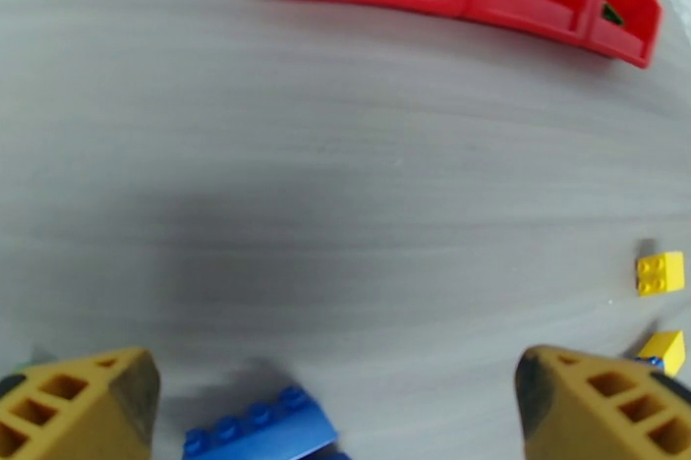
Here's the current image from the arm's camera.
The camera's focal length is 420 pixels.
### To bring the camera into contact with one of the blue brick at (248, 446) or the yellow brick at (660, 272), which needs less travel?
a: the yellow brick b: the blue brick
b: the blue brick

### Suppose the yellow brick at (660, 272) was accidentally set down in the blue brick at (248, 446)'s spot. To return it, should it go left or right in this view?
a: right b: left
a: right

### If you're looking at the yellow brick at (660, 272) in the image and want to look at the blue brick at (248, 446) next, which way do you shift your gaze, right or left?
a: left b: right
a: left

